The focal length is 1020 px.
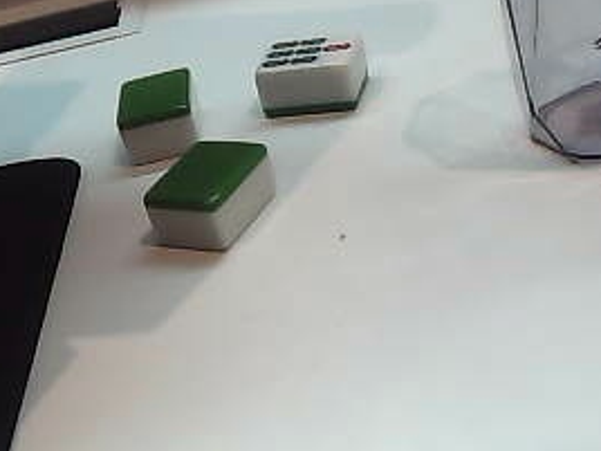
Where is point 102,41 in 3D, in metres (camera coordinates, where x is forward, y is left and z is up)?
(0.590, 0.112, 0.103)

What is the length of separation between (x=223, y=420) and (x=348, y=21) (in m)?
0.291

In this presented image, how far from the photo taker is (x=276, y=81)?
453mm

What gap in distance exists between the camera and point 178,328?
0.343 metres

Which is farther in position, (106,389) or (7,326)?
(7,326)

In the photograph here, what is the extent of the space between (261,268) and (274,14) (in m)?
0.239

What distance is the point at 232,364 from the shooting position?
0.320 meters

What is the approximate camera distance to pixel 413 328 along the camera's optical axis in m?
0.316

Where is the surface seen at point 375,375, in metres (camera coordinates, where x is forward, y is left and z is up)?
(0.300, -0.022, -0.045)

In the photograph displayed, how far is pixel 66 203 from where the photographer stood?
1.427ft

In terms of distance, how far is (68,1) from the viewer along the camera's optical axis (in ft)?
2.187

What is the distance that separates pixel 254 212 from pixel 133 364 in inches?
3.38

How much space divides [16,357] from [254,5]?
30.0cm

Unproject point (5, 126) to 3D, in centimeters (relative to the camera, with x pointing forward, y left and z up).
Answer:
(51.9, 14.8, 4.9)

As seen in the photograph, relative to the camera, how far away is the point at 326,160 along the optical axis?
41.8 cm

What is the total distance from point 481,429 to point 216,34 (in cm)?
34.1

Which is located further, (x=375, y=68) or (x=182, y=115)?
(x=375, y=68)

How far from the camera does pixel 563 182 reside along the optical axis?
367mm

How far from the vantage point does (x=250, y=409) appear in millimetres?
300

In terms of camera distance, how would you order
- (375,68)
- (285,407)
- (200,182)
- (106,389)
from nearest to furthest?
(285,407) < (106,389) < (200,182) < (375,68)

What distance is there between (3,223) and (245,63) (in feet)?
0.500

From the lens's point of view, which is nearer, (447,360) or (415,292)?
(447,360)

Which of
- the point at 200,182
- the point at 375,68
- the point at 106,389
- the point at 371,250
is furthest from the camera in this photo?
the point at 375,68
